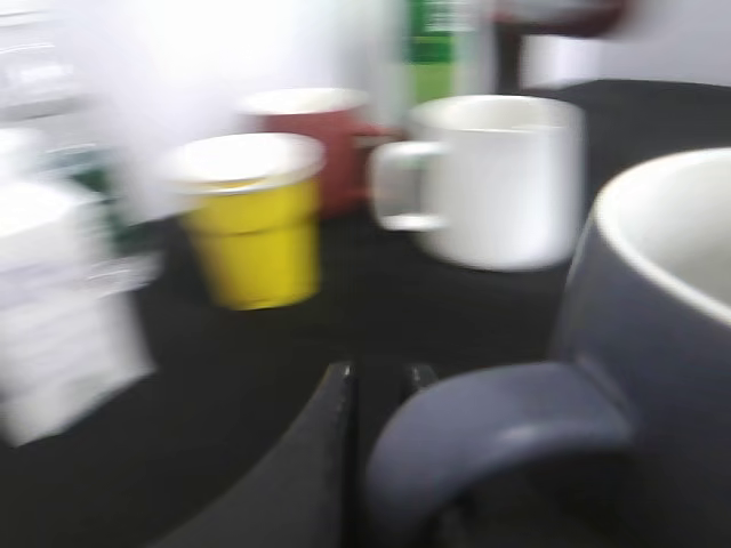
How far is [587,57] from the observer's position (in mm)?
778

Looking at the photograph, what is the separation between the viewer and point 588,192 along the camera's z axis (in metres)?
0.432

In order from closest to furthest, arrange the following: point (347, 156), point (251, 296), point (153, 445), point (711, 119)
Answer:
point (153, 445)
point (251, 296)
point (347, 156)
point (711, 119)

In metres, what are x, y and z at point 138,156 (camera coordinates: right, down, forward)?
(-0.167, -0.072, 0.416)

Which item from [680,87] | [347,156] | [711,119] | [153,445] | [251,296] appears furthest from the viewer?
[680,87]

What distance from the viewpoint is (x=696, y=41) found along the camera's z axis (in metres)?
0.763

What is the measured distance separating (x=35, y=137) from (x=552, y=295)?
334 millimetres

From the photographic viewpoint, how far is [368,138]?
392 millimetres

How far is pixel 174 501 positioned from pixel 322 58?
391 millimetres

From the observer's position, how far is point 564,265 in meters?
0.335

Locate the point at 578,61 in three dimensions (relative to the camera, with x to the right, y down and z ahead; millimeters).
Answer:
(289, -263, 769)

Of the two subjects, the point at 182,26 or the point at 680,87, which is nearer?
the point at 182,26

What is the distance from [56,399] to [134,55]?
0.255 meters

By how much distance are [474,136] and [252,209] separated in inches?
5.17

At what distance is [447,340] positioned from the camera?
27.9 centimetres

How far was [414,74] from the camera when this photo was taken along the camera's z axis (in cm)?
51.0

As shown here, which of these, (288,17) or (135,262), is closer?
(135,262)

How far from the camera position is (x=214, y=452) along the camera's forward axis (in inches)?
8.85

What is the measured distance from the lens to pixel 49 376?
232 millimetres

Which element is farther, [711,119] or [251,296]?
[711,119]

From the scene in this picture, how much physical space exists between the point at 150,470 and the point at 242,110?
313 mm

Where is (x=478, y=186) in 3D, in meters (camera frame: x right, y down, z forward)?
(0.066, -0.040, 0.329)

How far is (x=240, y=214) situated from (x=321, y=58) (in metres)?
0.255
